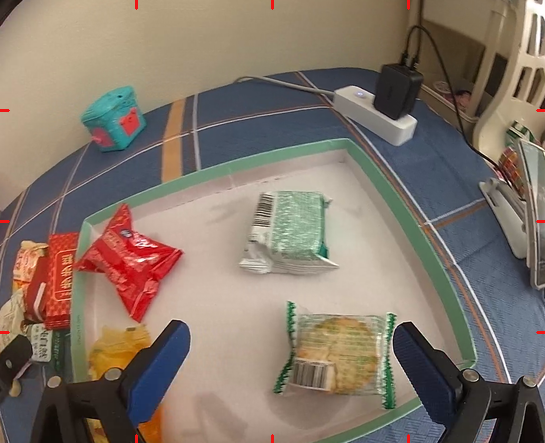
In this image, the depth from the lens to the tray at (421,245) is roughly 165 mm.
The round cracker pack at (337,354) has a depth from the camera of 127 mm.
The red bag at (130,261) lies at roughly 160 mm from the camera.
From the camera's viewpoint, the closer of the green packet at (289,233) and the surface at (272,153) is the green packet at (289,233).
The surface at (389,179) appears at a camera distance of 238 mm.
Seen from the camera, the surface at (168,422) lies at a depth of 122 mm.
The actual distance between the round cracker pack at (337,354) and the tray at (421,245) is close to 106 mm.
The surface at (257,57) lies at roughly 391 mm from the camera.
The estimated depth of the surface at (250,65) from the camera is 400 mm.
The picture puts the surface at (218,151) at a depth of 278 mm.
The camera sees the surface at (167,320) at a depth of 169 mm.
